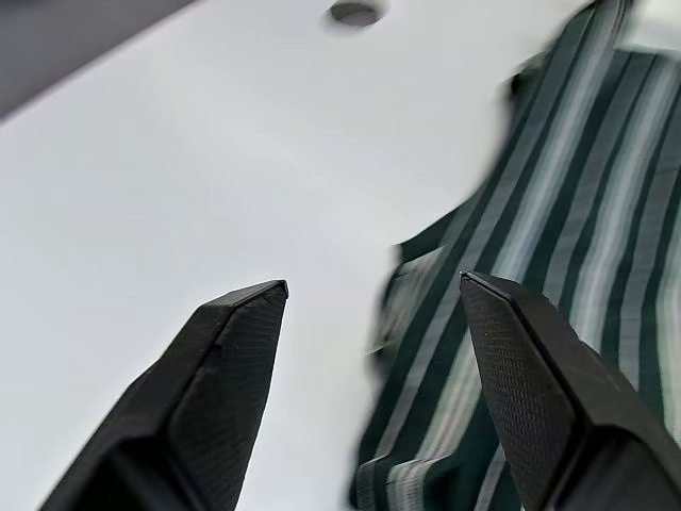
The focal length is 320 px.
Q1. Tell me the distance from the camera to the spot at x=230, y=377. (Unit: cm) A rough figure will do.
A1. 7 centimetres

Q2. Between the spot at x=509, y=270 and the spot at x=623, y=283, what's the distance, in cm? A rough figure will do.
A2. 7 centimetres

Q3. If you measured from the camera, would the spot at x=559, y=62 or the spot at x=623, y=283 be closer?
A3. The spot at x=623, y=283

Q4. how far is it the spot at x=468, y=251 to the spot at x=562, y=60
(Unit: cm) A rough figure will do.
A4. 20 centimetres

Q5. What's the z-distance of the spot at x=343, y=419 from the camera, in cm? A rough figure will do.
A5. 18 centimetres

